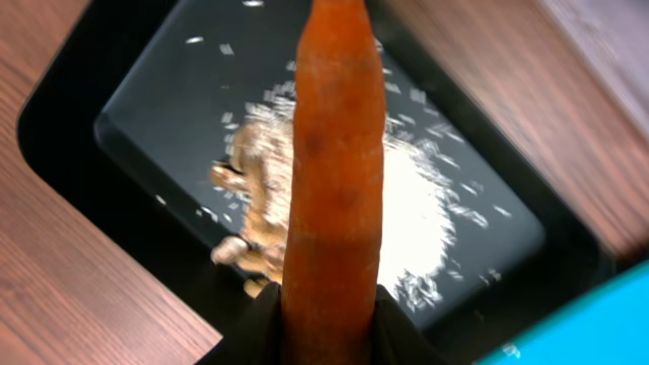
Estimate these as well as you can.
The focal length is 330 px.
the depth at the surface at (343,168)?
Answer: 0.069 meters
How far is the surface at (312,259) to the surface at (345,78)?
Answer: 0.038 meters
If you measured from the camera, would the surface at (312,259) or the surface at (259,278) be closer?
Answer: The surface at (312,259)
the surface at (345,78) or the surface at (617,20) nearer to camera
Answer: The surface at (345,78)
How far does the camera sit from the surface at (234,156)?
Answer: 0.203 meters
